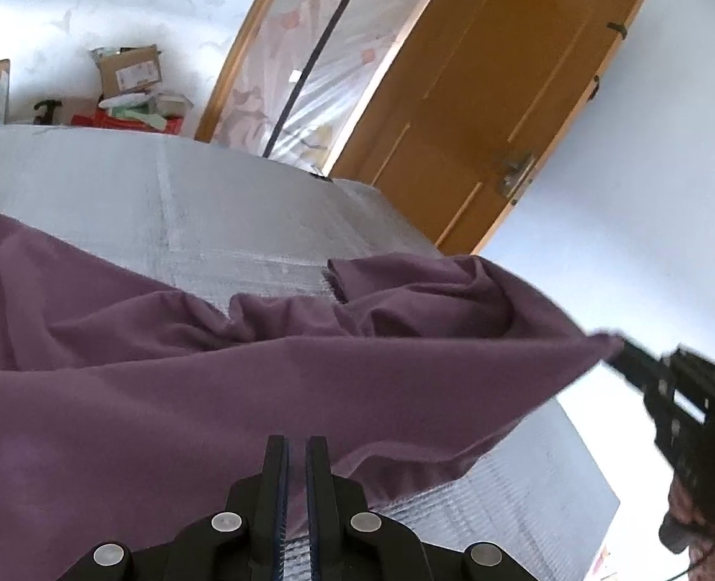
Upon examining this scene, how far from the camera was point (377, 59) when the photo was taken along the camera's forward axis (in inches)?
68.39

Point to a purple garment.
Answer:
(68, 367)

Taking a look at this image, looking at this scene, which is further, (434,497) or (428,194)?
(428,194)

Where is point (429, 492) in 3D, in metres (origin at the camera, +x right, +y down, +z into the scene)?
(0.055, 0.140, 0.242)

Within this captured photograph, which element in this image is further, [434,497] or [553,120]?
[553,120]

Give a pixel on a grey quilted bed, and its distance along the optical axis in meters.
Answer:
(192, 200), 0.388 meters

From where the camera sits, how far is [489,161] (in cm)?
126.9

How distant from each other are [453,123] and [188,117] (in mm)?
1010

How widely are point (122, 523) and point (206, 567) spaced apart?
3.67 inches

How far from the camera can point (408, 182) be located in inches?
62.20

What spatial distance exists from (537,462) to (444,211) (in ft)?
3.86

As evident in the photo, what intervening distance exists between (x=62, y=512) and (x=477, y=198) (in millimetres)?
1388

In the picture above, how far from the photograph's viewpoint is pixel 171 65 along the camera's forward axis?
1064mm

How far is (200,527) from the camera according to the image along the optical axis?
6.2cm

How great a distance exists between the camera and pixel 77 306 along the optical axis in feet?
0.61

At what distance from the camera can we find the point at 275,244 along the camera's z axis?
0.40 metres

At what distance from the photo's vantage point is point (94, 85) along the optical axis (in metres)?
0.94

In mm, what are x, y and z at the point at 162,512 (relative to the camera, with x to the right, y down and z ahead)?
(-76, 87, 118)

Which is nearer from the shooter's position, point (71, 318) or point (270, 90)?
point (71, 318)
